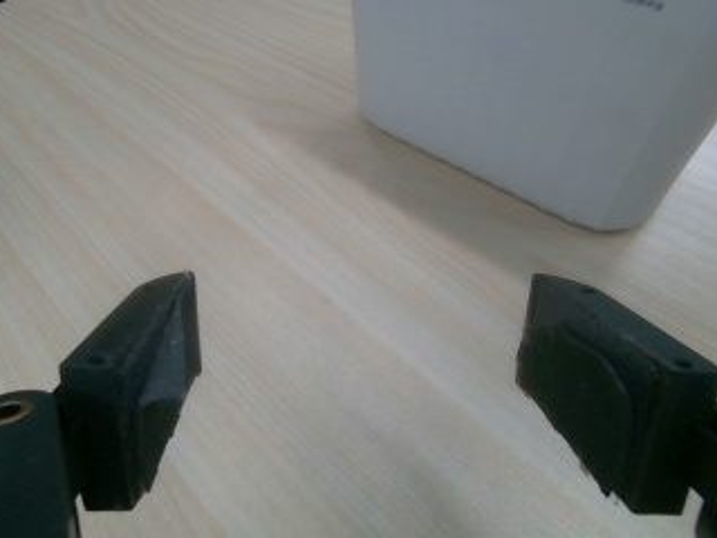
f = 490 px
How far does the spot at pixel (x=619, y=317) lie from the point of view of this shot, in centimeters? 8.3 cm.
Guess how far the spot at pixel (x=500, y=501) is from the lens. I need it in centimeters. 15.2 cm.
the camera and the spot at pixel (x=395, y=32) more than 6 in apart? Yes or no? Yes.
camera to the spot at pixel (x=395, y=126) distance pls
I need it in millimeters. 239 mm.
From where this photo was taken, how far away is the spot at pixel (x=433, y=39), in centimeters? 19.0 cm.
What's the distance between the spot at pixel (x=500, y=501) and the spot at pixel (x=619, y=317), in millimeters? 93 mm.
